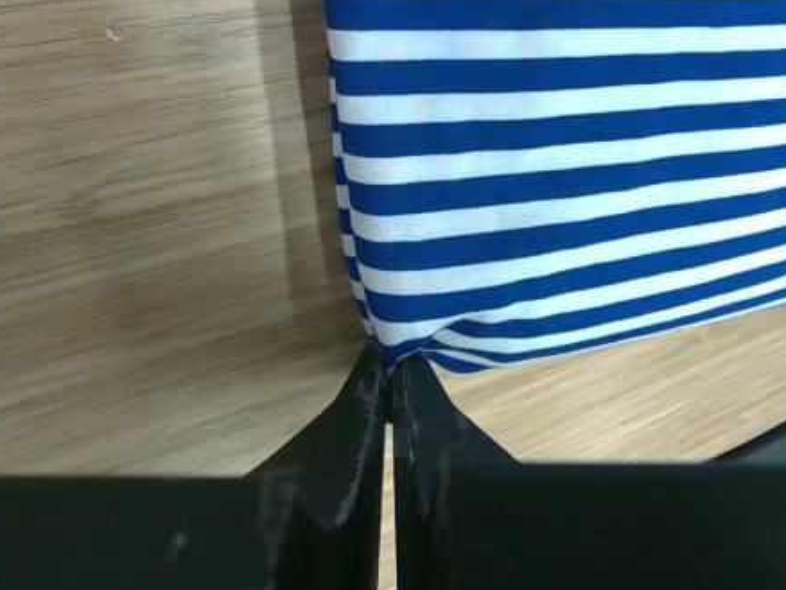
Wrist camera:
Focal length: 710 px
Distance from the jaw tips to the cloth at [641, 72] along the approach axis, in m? About 0.042 m
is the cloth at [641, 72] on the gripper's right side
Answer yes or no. Yes
